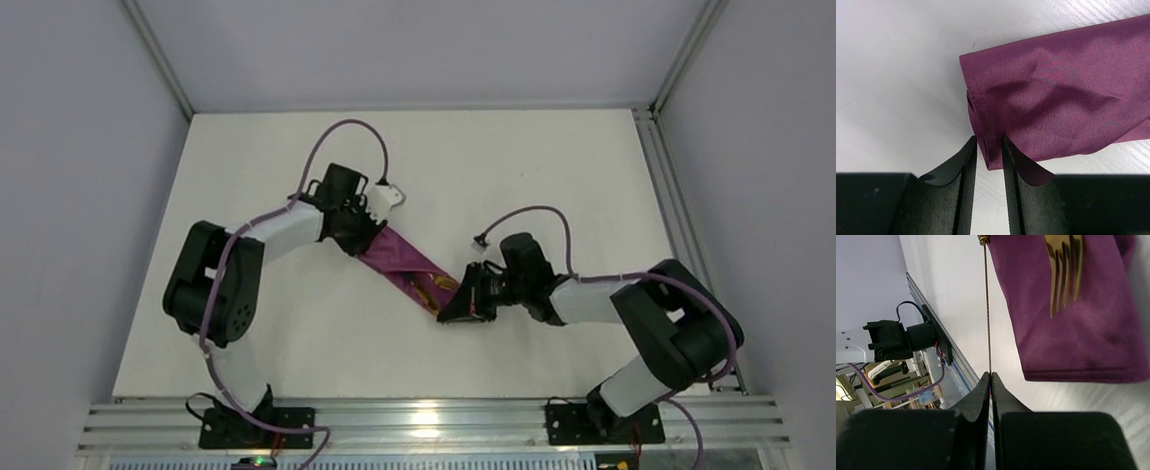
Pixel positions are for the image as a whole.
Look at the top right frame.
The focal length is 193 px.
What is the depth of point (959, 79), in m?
0.143
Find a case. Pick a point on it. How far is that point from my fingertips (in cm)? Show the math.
Where the fingertips would meet: at (989, 142), depth ≈ 14.9 cm
Case: at (1056, 97), depth ≈ 13.3 cm
Forward = object depth − fingertip depth = 13.3 − 14.9 = -1.6 cm
Right of the fingertips ≈ 4.7 cm
Down from the fingertips ≈ -3.3 cm
Straight-line distance = √(forward² + right² + down²) = √((-1.6)² + 4.7² + (-3.3)²) = 6.0 cm
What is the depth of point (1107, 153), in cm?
15.7
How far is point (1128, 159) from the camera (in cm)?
15.8
